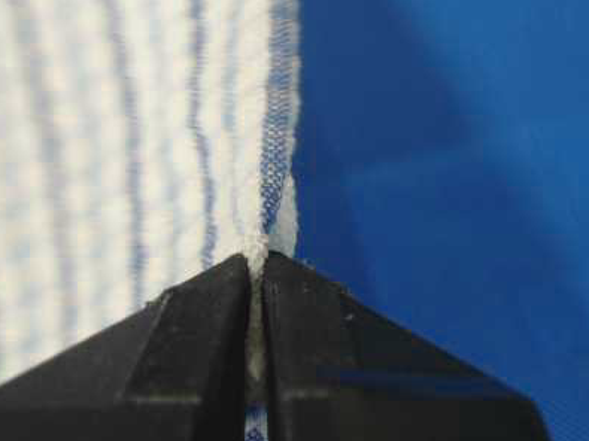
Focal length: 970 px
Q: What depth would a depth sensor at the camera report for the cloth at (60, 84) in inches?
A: Around 9.5 inches.
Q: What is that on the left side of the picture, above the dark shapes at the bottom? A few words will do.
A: White fabric with blue stripes
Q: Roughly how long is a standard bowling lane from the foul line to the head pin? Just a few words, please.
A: About 18 metres (60 feet)
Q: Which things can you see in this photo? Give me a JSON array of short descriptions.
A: ["white cloth with blue stripes", "smooth blue surface", "two black gripper fingers"]
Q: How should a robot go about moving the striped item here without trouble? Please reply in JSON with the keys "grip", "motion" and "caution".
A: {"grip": "pinch the edge firmly between both fingers", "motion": "lift slowly and let the rest hang or follow", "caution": "avoid sharp tugs that could snag the weave or let the edge slip out"}
